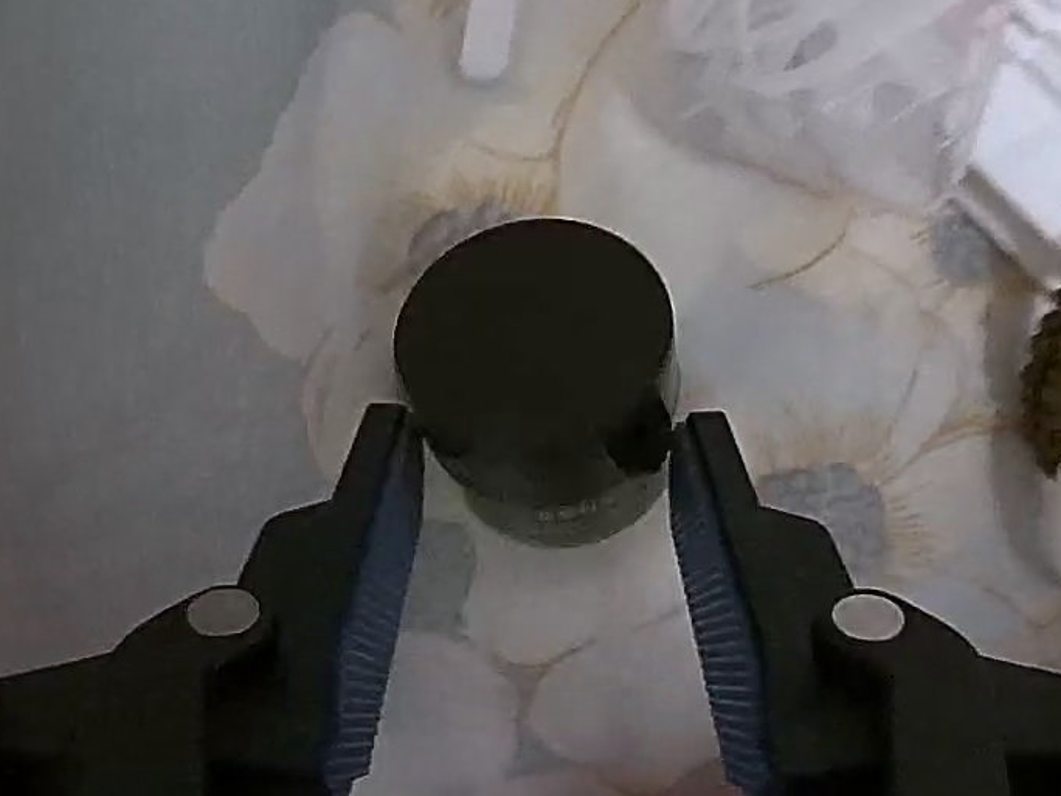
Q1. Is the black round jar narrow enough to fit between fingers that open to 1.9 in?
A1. yes

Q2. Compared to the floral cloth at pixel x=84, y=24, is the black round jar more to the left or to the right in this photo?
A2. right

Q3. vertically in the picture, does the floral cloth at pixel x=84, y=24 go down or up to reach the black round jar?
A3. down

